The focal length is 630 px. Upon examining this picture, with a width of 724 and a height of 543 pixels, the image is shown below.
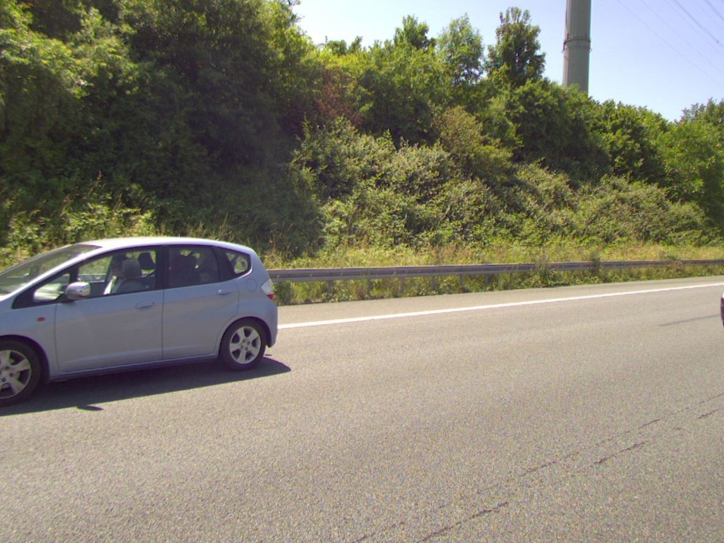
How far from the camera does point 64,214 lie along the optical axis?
15.2 metres

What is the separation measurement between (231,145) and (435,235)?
8009 mm

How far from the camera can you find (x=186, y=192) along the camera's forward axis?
1925cm

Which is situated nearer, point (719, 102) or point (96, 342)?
point (96, 342)

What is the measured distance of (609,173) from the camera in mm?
40850

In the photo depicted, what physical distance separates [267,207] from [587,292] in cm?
1059

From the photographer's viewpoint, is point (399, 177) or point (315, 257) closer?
point (315, 257)

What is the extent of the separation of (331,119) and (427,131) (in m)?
6.66

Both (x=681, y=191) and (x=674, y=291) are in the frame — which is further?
(x=681, y=191)

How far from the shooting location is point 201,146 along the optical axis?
2014 cm

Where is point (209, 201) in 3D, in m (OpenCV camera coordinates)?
(-4.90, -2.16, 19.92)

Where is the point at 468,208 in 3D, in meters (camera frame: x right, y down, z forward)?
(4.29, -2.42, 25.32)

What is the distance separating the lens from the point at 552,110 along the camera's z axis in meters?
39.5

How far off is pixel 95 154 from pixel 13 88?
264cm

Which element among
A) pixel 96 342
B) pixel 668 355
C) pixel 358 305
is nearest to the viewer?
pixel 96 342

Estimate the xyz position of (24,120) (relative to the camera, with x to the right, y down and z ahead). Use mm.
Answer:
(-8854, -3802, 16003)

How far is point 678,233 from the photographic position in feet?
120

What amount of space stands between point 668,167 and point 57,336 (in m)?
49.5

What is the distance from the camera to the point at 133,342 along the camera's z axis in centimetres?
629

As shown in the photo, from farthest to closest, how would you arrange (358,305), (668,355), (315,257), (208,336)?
1. (315,257)
2. (358,305)
3. (668,355)
4. (208,336)

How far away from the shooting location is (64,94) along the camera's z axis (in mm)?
17145

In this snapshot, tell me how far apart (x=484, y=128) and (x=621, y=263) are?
1108cm

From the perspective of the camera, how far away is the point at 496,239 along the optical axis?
2432cm
